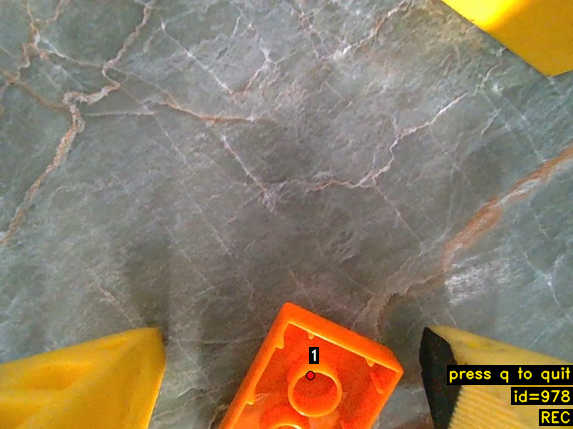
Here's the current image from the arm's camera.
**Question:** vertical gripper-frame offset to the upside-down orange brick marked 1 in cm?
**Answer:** down: 0.4

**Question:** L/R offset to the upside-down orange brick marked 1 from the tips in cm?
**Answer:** right: 0.6

